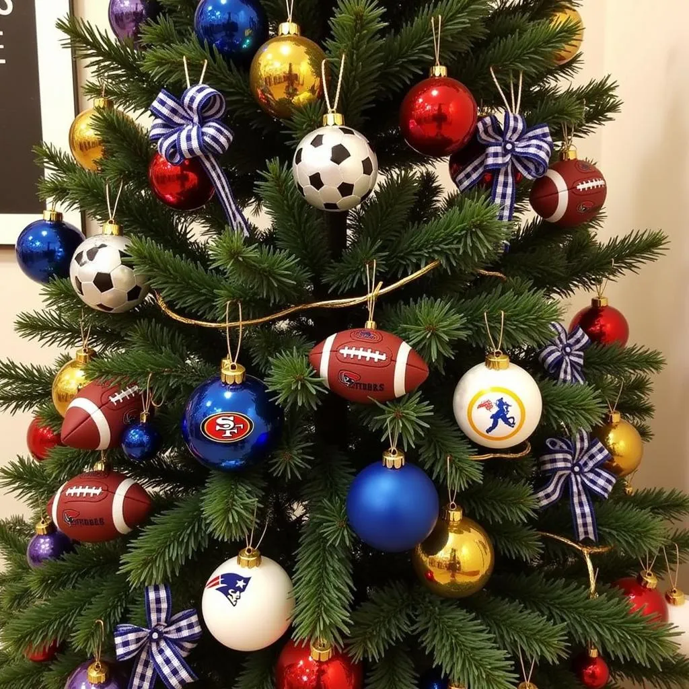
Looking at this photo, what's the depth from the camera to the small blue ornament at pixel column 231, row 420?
approx. 78.2 cm

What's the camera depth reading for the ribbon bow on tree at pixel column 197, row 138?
approx. 81.3 cm

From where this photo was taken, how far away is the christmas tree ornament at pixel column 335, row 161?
approx. 77.8 cm

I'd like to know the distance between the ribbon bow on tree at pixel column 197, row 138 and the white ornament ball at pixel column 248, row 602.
approx. 40.0 cm

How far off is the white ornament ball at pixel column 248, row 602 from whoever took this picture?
approx. 79.9 cm

